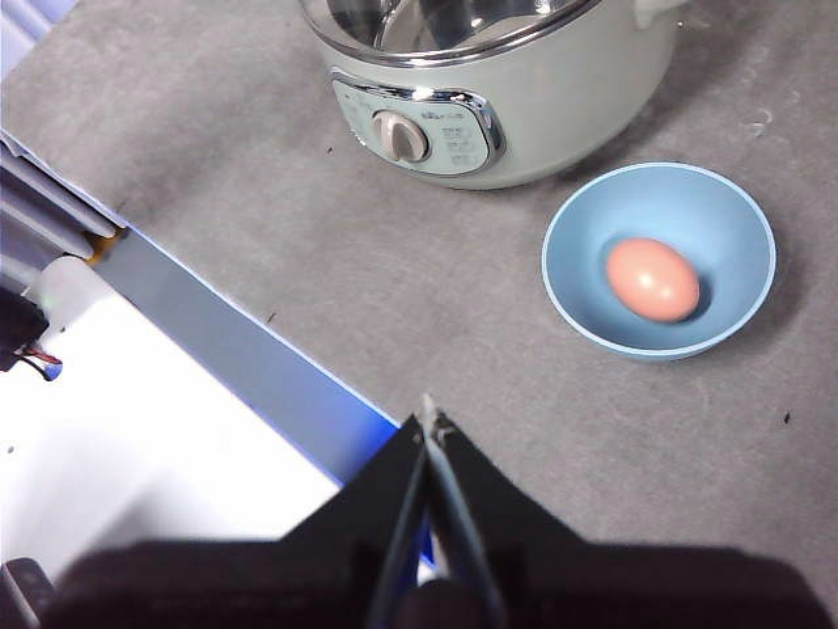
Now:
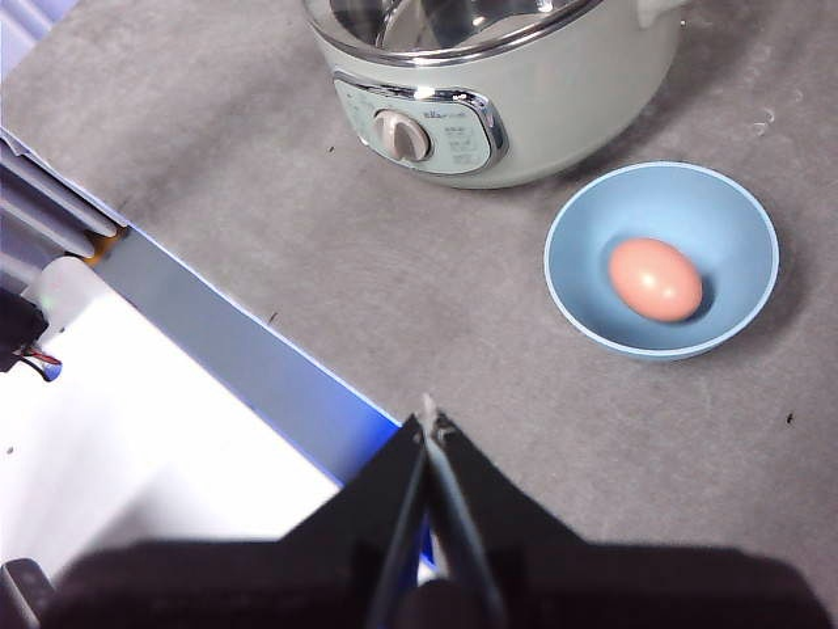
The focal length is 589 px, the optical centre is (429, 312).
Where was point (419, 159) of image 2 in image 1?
[417, 159]
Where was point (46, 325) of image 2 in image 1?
[47, 325]
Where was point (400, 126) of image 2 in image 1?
[397, 127]
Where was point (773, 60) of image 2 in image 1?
[770, 61]
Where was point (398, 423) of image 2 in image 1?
[397, 424]
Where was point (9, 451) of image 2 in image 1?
[10, 450]
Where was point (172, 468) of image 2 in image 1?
[170, 468]
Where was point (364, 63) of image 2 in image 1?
[363, 64]
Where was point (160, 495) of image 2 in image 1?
[160, 496]
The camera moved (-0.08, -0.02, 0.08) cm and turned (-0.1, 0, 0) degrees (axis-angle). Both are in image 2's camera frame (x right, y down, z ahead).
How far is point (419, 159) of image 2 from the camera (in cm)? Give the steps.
Match in image 1: (417, 159)
Lens distortion: small
With the camera's turn undone = (417, 159) rotated by (0.1, 0, 0) degrees = (417, 158)
Shift in x = 417 − 419 = -2 px, too small to triangulate
Depth by eye ≈ 38.5 cm
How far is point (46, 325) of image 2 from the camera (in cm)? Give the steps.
Match in image 1: (47, 325)
Lens distortion: small
With the camera's turn undone = (47, 325) rotated by (0.1, 0, 0) degrees = (47, 324)
Shift in x = 47 − 46 = 1 px, too small to triangulate
Depth by eye ≈ 52.1 cm
